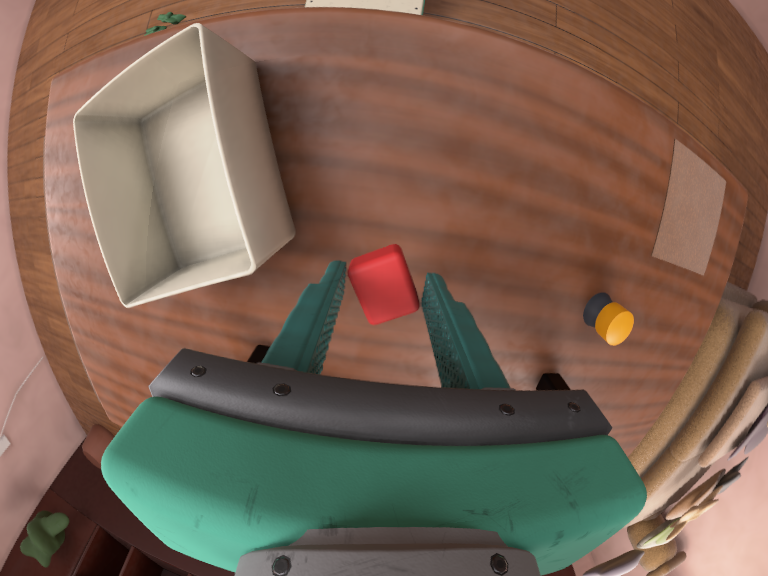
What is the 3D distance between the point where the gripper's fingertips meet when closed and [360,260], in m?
0.024

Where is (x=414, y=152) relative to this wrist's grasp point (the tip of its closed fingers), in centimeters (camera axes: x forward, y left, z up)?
(8.9, -3.2, 13.9)

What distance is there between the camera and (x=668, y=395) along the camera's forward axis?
463 millimetres

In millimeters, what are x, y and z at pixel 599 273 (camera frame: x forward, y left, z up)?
(348, -299, 20)

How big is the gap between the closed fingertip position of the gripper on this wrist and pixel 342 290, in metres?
0.033

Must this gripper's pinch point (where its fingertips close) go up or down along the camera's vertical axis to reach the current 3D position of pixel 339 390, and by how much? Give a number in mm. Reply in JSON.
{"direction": "down", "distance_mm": 29}

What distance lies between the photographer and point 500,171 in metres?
0.303

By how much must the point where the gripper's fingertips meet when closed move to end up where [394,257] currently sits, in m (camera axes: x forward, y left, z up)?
(-0.021, -0.006, 0.015)

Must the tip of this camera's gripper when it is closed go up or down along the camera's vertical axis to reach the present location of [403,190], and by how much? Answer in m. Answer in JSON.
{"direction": "up", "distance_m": 0.101}

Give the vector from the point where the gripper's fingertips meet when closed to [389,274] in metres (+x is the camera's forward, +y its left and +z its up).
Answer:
(-0.017, -0.003, 0.005)

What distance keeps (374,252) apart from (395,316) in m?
0.045

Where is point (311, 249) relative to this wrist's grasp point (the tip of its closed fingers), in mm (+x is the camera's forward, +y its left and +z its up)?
(130, 83, 41)

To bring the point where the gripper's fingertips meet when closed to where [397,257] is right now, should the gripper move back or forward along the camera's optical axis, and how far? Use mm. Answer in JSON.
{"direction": "back", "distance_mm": 21}

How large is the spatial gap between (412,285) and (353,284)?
0.125ft

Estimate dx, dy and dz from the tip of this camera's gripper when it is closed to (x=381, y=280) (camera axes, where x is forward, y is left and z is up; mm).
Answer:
(-16, 2, 1)

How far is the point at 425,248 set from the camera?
338mm

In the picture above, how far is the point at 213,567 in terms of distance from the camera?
132.5cm

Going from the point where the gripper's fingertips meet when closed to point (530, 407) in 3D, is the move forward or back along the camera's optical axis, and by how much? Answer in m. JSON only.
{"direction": "back", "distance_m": 0.135}

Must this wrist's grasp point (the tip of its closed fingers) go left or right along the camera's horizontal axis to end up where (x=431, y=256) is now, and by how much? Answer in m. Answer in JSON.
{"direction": "right", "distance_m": 0.054}

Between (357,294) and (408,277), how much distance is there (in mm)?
35
